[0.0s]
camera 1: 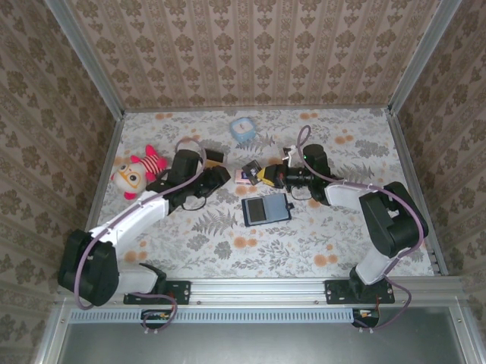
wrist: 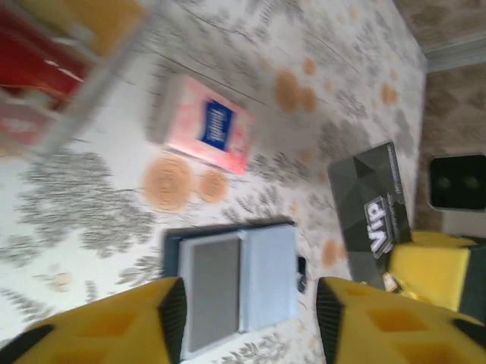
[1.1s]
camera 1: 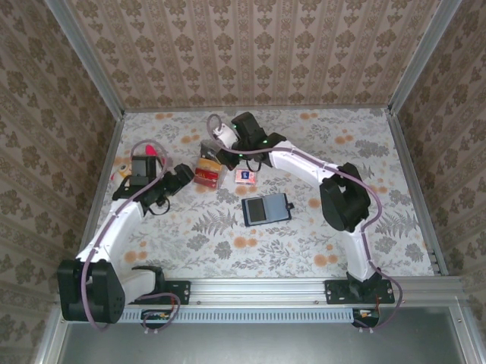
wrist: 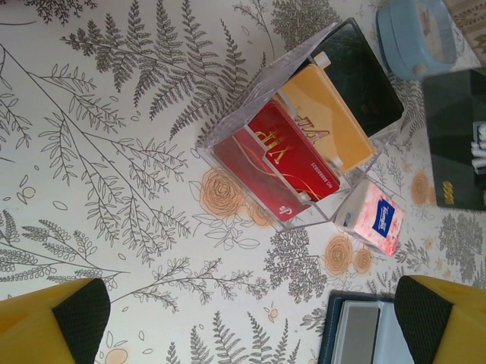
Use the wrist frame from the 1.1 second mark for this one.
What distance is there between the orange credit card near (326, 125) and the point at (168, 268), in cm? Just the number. 15.1
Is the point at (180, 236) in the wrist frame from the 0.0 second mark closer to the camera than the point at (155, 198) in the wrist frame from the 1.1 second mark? No.
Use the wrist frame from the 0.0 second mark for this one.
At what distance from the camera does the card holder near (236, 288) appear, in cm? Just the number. 26.2
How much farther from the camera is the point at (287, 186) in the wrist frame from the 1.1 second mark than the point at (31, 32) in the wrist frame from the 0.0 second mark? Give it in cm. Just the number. 8.6
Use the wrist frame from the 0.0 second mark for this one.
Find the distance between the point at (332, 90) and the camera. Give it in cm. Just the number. 38.8
